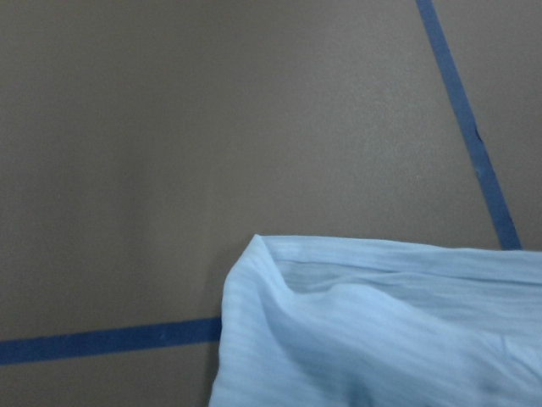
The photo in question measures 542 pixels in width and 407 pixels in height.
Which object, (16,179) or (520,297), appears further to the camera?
(16,179)

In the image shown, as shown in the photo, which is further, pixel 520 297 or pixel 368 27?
pixel 368 27

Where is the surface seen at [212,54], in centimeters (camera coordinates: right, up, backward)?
(-3.4, 8.9, -23.2)

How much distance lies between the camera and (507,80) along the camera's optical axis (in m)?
0.225

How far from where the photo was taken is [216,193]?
20.1 centimetres

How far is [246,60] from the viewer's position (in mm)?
231

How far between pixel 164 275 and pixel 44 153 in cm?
9.6

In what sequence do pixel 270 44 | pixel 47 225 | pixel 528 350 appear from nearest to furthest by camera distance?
pixel 528 350 < pixel 47 225 < pixel 270 44

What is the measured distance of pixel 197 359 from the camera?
0.172 metres

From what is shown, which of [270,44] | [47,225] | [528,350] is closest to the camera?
[528,350]

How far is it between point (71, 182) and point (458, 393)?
0.672ft

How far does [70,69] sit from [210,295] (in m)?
0.157

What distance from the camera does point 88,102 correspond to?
220 mm

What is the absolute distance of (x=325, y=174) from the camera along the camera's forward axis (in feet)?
0.672

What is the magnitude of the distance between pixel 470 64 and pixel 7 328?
0.913 ft

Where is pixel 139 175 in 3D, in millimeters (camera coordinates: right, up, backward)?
(-68, 15, -204)

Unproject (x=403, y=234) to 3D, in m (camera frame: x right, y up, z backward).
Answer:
(0.065, -0.014, -0.193)

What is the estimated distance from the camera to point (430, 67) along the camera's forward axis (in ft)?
0.750

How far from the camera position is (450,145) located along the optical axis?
0.691 ft

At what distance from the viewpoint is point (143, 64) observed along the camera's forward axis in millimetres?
230

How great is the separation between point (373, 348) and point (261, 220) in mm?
77

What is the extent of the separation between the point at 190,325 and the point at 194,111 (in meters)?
0.114
